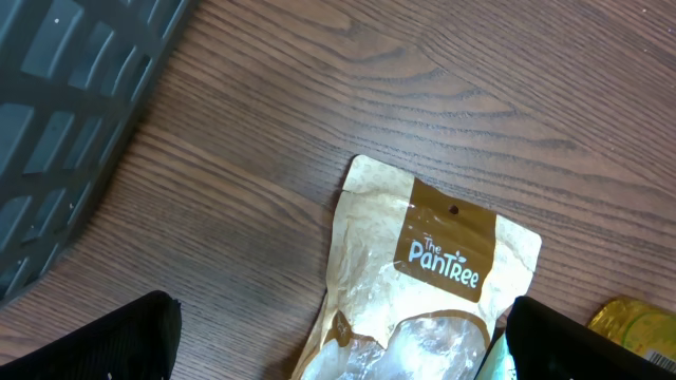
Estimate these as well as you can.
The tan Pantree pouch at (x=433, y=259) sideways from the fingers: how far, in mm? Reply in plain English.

Centering the tool tip on the tan Pantree pouch at (x=433, y=259) calls for a sideways translation of 60mm to the right.

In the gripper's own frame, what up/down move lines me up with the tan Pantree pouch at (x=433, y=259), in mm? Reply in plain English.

For the arm to point straight at the tan Pantree pouch at (x=433, y=259), its up/down shift in gripper coordinates is 60mm down.

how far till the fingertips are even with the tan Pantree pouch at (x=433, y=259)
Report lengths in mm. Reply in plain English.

Measured along the approach axis, the fingertips are short of the tan Pantree pouch at (x=433, y=259) by 103mm.

